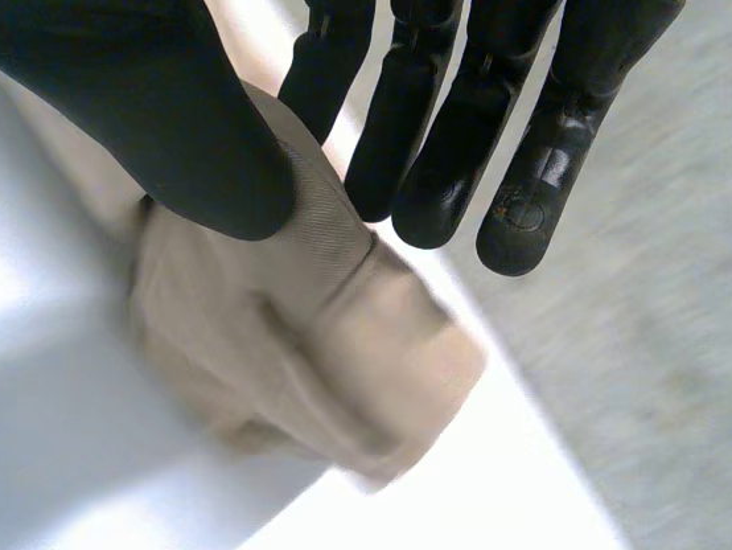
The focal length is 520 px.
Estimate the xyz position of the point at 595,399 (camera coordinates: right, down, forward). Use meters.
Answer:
(0.267, 0.145, 0.616)

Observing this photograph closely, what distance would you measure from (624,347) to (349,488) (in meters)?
0.424

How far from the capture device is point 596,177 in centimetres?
58.8

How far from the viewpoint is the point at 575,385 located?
0.624 metres

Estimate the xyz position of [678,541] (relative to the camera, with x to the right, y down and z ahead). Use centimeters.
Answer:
(34.9, 29.7, 59.5)

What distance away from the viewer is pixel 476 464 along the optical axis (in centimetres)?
43.0

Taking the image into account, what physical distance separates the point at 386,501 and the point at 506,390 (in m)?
0.305

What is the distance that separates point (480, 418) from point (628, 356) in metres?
0.222

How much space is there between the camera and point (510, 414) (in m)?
0.556

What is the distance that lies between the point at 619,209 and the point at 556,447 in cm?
28.2

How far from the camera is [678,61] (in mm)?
541

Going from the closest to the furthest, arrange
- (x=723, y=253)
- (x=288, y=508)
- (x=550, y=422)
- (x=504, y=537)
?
(x=288, y=508) < (x=504, y=537) < (x=723, y=253) < (x=550, y=422)

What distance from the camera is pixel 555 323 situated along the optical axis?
62.5 centimetres

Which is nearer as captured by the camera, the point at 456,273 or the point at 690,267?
the point at 690,267

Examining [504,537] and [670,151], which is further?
[670,151]

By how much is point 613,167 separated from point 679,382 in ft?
0.808

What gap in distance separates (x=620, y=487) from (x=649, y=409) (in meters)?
0.101

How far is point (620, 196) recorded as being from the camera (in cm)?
57.9

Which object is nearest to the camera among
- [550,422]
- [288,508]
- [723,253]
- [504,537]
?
[288,508]

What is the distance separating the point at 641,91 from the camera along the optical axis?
55.8cm

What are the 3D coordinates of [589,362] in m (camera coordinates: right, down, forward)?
(0.260, 0.102, 0.614)

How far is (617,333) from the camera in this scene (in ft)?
1.960

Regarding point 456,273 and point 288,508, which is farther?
point 456,273
